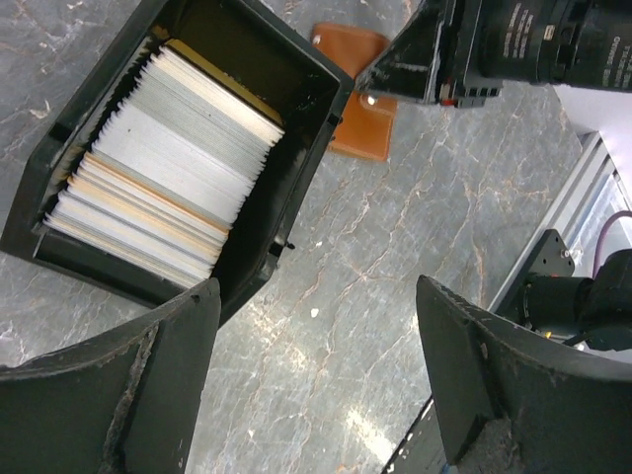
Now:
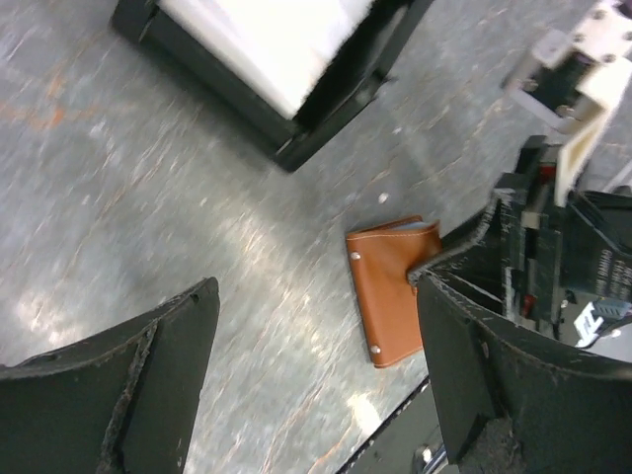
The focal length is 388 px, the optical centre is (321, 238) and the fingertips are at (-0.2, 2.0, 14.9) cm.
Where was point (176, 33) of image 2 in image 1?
[71, 243]
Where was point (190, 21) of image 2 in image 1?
[81, 233]
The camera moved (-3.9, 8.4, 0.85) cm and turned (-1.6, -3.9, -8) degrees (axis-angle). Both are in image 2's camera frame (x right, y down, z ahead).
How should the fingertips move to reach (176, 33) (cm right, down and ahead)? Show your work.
Same point in image 1: (71, 243)
Lens distortion: small
Corrected for the turn = (71, 243) rotated by (1.6, 3.9, 8) degrees = (109, 201)
Parallax in y = 201 - 33 = 168 px
Pixels from centre = 201 - 238 = -37 px
Depth = (focal length * move down - pixels from centre * move ahead) / parallax = (388 * 8.4 - (-37) * 0.85) / 168 = (3259.2 - (-31.45)) / 168 = 3290.65 / 168 = 19.6 cm
Right of the camera: about -7.4 cm
Down from the camera: about -10.5 cm
From the fingertips = (right, down, depth) - fingertips = (-7.4, -10.5, 19.6) - (-0.2, 2.0, 14.9) = (-7.2, -12.5, 4.7) cm
Between the fingers? no
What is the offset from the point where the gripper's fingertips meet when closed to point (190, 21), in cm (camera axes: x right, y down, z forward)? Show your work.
Same point in image 1: (81, 233)
Lens distortion: small
Corrected for the turn = (81, 233) rotated by (1.6, 3.9, 8) degrees = (119, 192)
Parallax in y = 192 - 21 = 171 px
Pixels from centre = 192 - 238 = -46 px
Depth = (focal length * move down - pixels from centre * move ahead) / parallax = (388 * 8.4 - (-46) * 0.85) / 171 = (3259.2 - (-39.1)) / 171 = 3298.3 / 171 = 19.3 cm
Right of the camera = (x - centre x) * depth / focal length = (190 - 321) * 19.3 / 388 = -6.5 cm
Down from the camera = (y - centre y) * depth / focal length = (21 - 238) * 19.3 / 388 = -10.8 cm
From the fingertips = (right, down, depth) - fingertips = (-6.5, -10.8, 19.3) - (-0.2, 2.0, 14.9) = (-6.3, -12.8, 4.4) cm
Between the fingers? no
